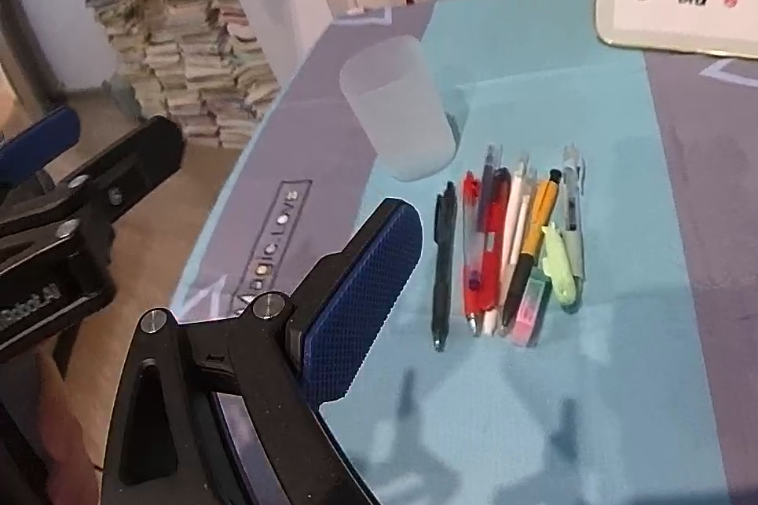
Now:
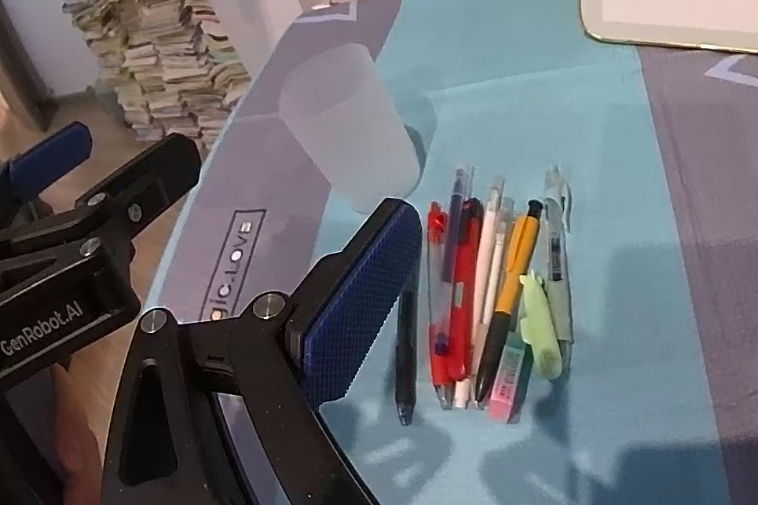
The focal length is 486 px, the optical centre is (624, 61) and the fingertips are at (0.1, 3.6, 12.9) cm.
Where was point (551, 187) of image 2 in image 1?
[569, 159]
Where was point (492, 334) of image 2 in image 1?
[518, 271]
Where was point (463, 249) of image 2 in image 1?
[494, 206]
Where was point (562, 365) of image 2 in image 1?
[576, 295]
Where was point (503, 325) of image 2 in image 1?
[528, 263]
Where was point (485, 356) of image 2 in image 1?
[512, 289]
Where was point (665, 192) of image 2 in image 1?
[664, 166]
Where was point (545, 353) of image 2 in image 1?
[562, 285]
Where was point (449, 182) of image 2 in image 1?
[482, 155]
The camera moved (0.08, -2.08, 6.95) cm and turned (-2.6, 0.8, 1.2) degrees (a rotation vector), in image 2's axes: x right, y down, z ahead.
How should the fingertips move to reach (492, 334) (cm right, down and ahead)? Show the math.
Same point in image 1: (518, 271)
Lens distortion: too large to triangulate
Depth ≈ 21.9 cm
Right of the camera ≈ -6.9 cm
Down from the camera ≈ 14.4 cm
From the fingertips = (right, down, depth) - fingertips = (-6.9, 14.4, 21.9) - (0.1, 3.6, 12.9) = (-7.0, 10.8, 9.0) cm
Between the fingers? no
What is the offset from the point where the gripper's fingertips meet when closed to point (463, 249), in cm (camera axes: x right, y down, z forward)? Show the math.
Same point in image 1: (494, 206)
Lens distortion: too large to triangulate
Depth ≈ 26.5 cm
Right of the camera ≈ -9.7 cm
Down from the camera ≈ 11.3 cm
From the fingertips = (right, down, depth) - fingertips = (-9.7, 11.3, 26.5) - (0.1, 3.6, 12.9) = (-9.8, 7.7, 13.6) cm
Between the fingers? no
